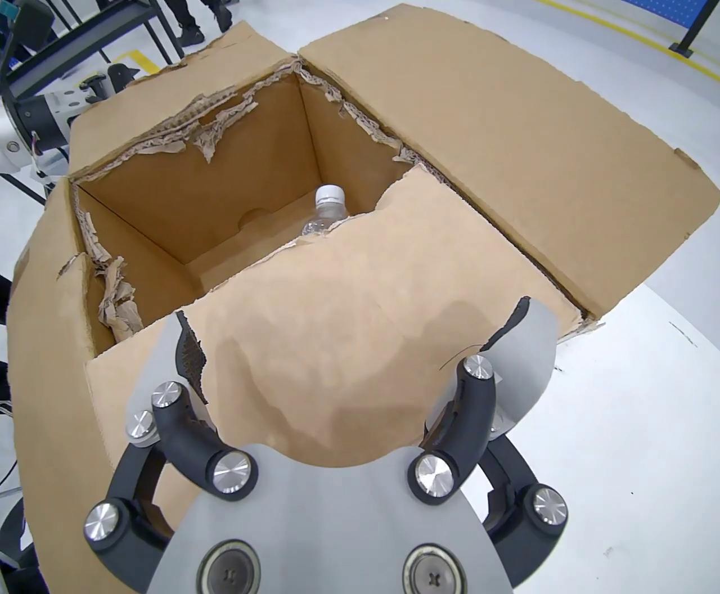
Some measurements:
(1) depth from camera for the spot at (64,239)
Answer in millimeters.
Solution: ~193mm
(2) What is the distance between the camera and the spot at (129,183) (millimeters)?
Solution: ~249mm
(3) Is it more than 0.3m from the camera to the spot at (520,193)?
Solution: no
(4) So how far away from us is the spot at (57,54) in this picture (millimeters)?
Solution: ~839mm
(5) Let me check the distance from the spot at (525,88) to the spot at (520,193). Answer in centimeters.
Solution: ~8.7cm
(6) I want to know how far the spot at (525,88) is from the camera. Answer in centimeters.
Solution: ~16.4cm
